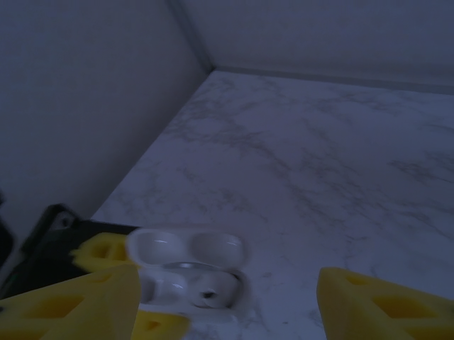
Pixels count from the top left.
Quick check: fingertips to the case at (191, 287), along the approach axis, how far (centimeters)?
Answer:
2.5cm.
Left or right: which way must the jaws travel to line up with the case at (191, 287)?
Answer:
Left.
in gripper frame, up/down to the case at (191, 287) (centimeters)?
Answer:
Down: 3.3cm.
